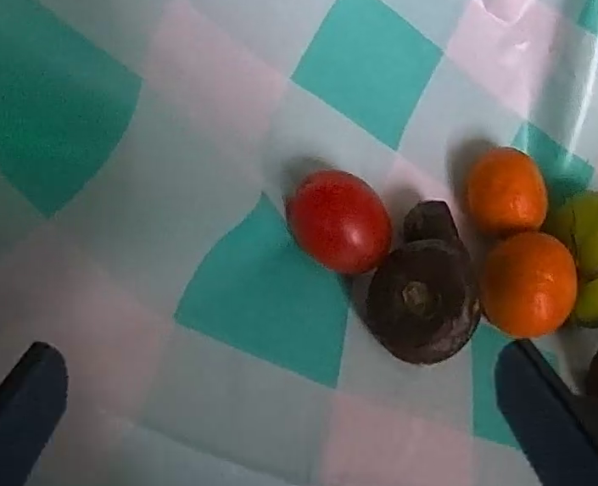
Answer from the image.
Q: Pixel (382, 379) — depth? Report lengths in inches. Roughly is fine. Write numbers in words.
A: Seven inches
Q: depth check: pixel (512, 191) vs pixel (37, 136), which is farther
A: Pixel (512, 191)
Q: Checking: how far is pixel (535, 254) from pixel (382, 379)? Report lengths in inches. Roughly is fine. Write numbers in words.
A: Three inches
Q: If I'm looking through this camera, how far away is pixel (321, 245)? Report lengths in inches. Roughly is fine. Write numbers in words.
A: Seven inches
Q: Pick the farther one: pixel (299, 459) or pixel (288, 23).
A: Pixel (288, 23)
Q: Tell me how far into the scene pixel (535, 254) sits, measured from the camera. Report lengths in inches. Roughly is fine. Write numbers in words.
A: Eight inches
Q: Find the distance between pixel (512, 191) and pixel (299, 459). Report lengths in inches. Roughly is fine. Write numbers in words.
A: Six inches
